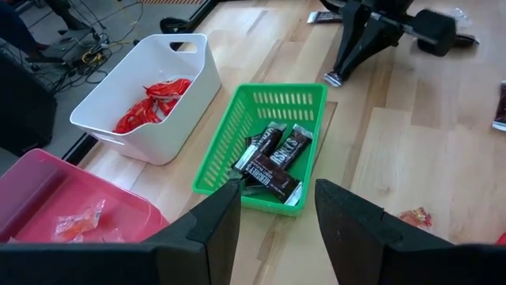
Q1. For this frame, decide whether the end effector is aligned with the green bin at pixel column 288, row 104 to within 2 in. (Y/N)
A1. Y

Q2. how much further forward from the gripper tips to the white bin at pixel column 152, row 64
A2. around 14.5 in

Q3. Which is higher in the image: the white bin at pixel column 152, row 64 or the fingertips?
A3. the white bin at pixel column 152, row 64

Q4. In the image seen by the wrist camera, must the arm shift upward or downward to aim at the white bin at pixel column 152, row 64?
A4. up

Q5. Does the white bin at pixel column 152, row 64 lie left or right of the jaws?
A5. left

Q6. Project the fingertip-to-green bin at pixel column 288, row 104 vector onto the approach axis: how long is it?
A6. around 8.7 in

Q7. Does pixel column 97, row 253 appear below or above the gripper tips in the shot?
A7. below

